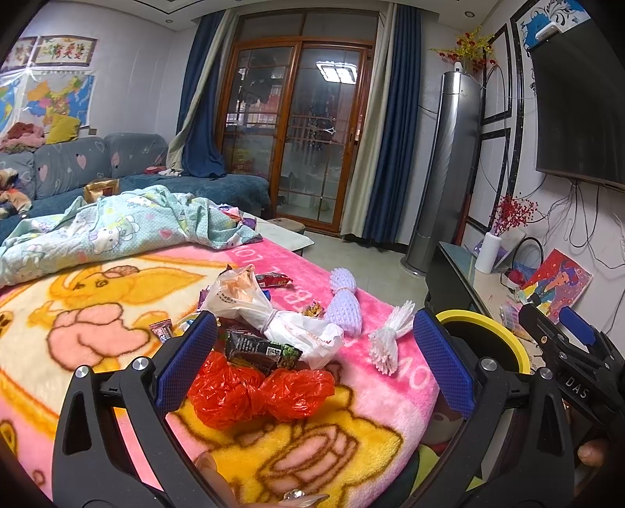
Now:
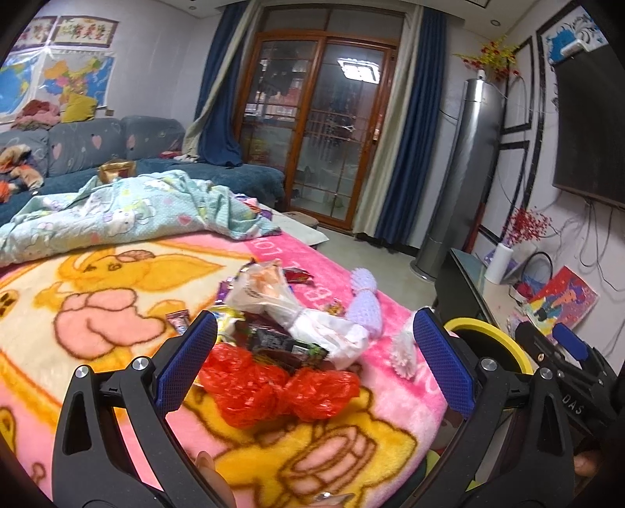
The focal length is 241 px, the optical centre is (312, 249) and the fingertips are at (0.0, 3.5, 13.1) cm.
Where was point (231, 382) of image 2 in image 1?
[204, 384]
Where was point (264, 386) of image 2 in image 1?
[237, 386]
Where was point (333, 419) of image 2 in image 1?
[312, 419]
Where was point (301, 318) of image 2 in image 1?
[275, 320]
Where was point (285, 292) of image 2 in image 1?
[258, 296]
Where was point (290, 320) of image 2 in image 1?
[265, 323]
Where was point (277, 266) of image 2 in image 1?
[250, 271]
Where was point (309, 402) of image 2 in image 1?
[284, 402]
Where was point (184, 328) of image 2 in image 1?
[166, 336]
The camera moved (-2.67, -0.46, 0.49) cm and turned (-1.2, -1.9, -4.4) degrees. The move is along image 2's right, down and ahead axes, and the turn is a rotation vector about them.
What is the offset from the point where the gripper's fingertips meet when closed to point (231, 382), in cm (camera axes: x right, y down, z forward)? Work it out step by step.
Same point in image 1: (204, 384)
Lens distortion: too large to triangulate
Depth by eye ≈ 16.0 cm
Right of the camera ≈ -6.3 cm
Down from the camera ≈ 10.5 cm
Offset = (right, down, depth) − fingertips = (-6.3, 10.5, 16.0) − (0.0, 3.5, 13.1) = (-6.3, 7.0, 2.9) cm
If I closed now, would that point be between the fingertips? no
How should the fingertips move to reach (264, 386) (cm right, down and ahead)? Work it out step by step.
Same point in image 1: (237, 386)
Lens distortion: too large to triangulate
Depth by eye ≈ 17.0 cm
Right of the camera ≈ -3.8 cm
Down from the camera ≈ 11.1 cm
Offset = (right, down, depth) − fingertips = (-3.8, 11.1, 17.0) − (0.0, 3.5, 13.1) = (-3.8, 7.6, 3.9) cm
If I closed now, would that point be between the fingertips? no
